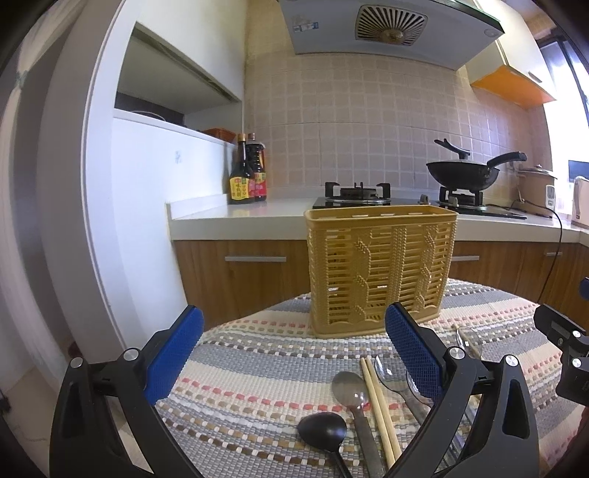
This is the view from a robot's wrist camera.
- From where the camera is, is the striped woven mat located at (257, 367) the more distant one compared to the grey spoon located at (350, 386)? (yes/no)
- Yes.
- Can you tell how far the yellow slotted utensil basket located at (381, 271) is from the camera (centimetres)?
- It's about 23.7 centimetres away.
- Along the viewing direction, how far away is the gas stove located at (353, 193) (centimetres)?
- 71.5 centimetres or so.
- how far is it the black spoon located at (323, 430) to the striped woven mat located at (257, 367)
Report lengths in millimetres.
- Approximately 110 millimetres.
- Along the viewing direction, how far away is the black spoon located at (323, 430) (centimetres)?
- Roughly 13.5 centimetres.
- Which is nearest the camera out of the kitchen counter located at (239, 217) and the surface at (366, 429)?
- The surface at (366, 429), it seems.
